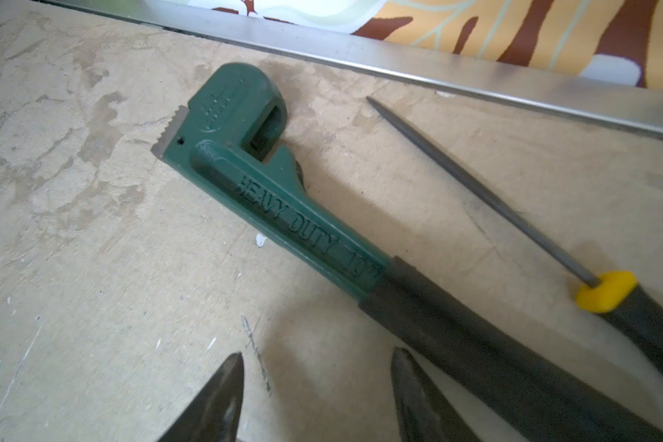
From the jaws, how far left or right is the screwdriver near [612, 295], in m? right 0.096
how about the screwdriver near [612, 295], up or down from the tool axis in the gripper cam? up
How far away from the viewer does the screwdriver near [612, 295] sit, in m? 0.081
